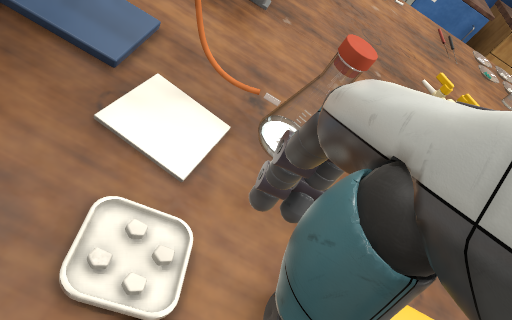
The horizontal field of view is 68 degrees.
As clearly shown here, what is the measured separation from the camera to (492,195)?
0.072m

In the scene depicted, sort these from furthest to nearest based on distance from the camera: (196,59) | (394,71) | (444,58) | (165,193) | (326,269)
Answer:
(444,58), (394,71), (196,59), (165,193), (326,269)

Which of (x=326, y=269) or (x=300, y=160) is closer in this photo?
(x=326, y=269)

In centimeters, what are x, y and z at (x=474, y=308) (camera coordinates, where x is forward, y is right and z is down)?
(7.5, 4.3, 2.9)

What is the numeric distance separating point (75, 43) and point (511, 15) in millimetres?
2539

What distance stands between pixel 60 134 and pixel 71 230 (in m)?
0.099

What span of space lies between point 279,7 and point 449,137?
72.6 centimetres

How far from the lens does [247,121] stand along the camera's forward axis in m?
0.486

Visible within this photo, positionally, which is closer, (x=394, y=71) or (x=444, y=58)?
(x=394, y=71)

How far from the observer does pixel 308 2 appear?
836 millimetres

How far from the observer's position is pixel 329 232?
0.100 meters

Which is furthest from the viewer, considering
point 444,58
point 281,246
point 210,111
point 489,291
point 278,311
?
point 444,58

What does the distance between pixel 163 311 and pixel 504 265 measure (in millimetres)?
265

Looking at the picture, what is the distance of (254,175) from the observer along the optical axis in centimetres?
43.3

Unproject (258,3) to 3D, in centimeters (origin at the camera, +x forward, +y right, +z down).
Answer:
(70.4, 0.5, -29.2)

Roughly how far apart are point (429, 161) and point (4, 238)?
299 mm

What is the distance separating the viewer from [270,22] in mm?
689

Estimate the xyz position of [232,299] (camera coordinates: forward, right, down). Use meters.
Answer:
(0.329, -0.021, 0.122)

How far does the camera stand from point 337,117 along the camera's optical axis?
0.136 m

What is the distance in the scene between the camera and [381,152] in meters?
0.104

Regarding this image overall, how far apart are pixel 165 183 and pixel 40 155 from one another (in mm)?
111

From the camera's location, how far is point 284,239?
0.397 m

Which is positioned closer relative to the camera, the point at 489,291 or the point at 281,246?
the point at 489,291
